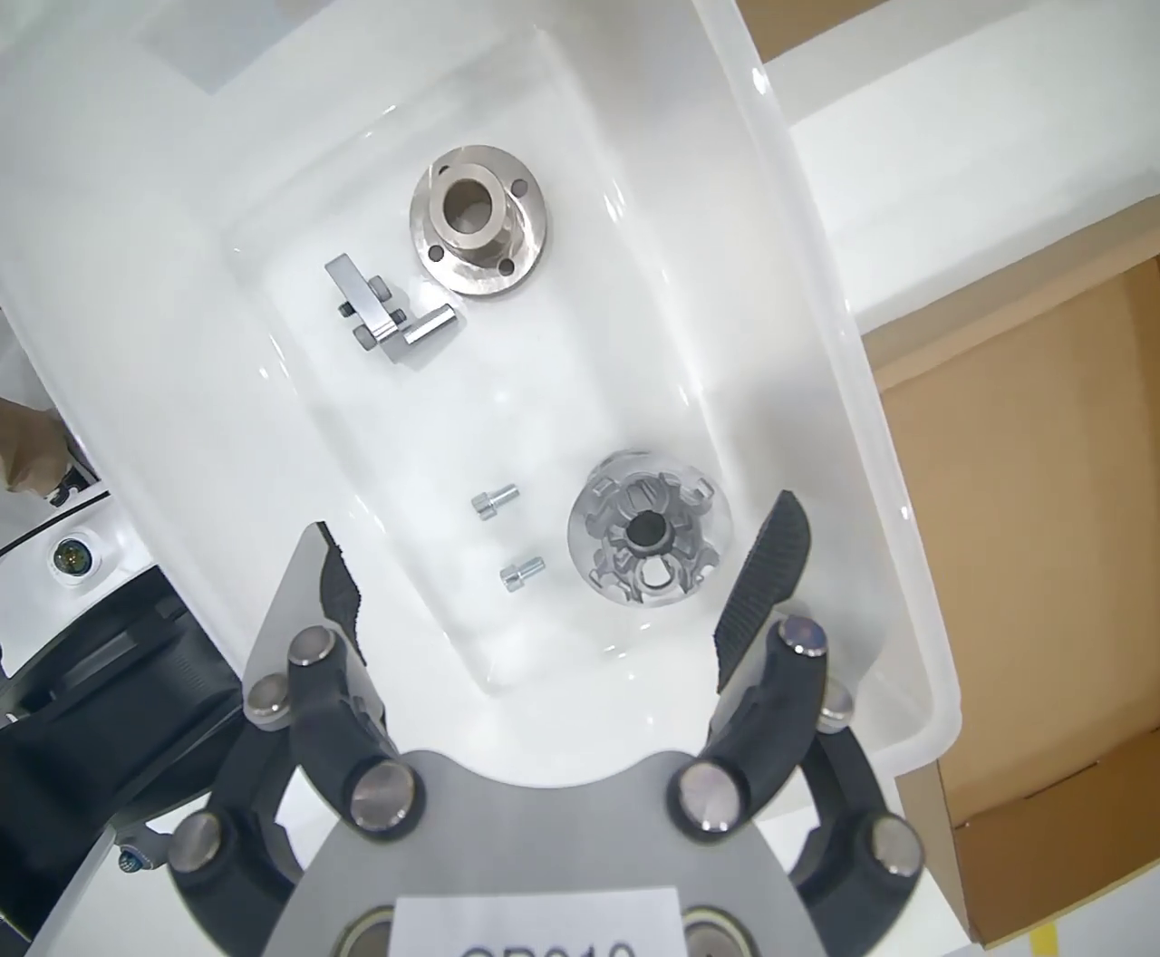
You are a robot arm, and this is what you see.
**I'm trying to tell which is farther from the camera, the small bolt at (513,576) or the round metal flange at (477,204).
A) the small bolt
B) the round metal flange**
A

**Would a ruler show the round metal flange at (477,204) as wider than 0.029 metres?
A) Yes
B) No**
A

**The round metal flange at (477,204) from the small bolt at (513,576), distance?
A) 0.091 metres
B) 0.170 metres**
B

